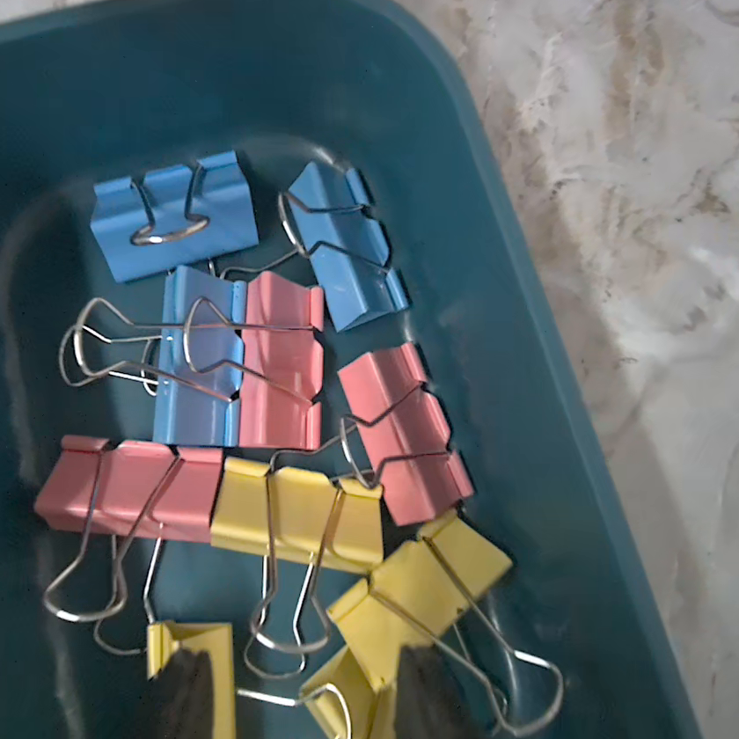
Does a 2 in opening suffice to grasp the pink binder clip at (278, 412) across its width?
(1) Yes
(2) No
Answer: (1)
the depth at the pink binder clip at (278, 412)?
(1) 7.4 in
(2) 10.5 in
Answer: (1)
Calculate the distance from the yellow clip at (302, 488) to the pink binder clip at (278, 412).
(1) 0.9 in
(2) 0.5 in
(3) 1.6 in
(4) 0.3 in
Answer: (1)
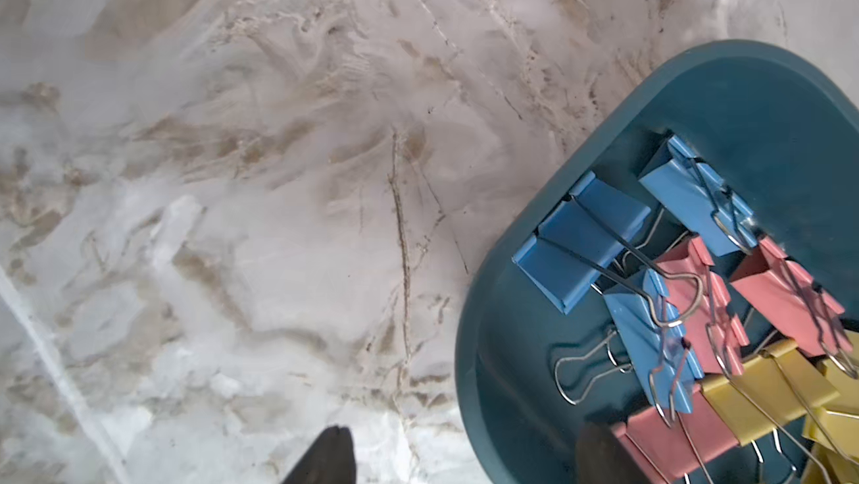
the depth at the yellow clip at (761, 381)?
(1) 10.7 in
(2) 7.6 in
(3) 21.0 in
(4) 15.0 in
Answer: (2)
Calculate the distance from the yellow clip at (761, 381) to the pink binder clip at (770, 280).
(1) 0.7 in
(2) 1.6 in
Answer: (2)
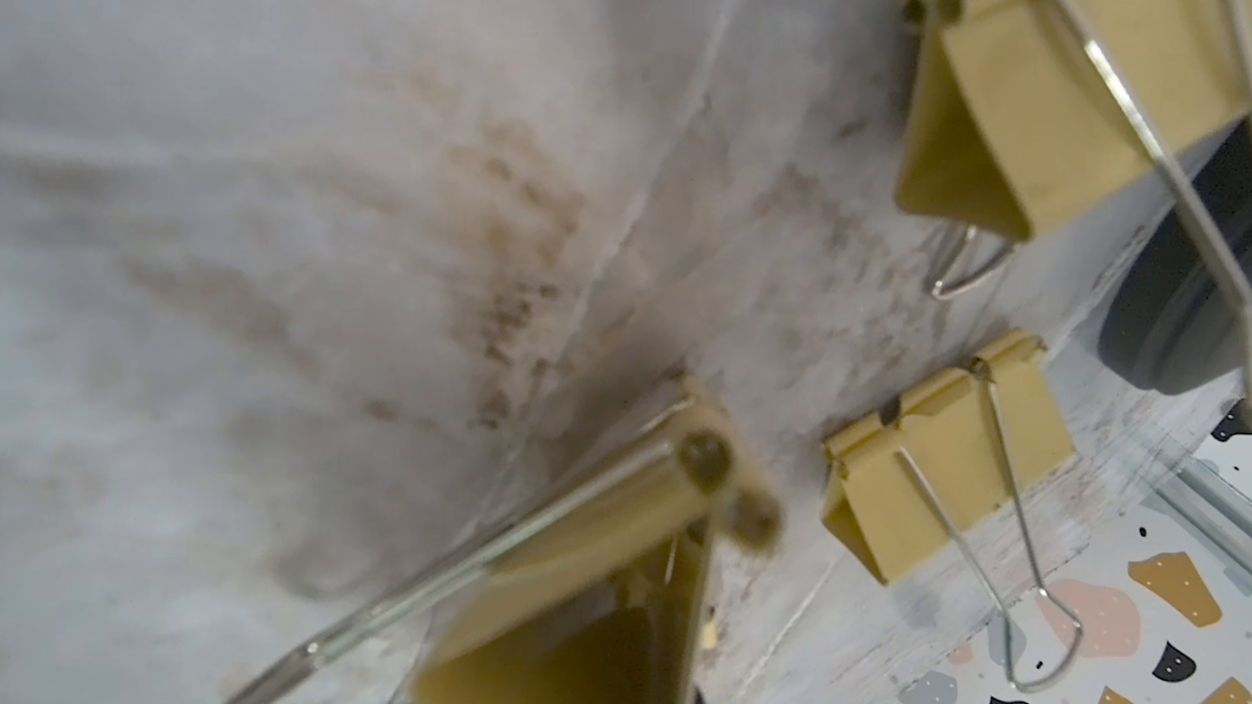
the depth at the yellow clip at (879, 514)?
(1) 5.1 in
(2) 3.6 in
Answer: (1)
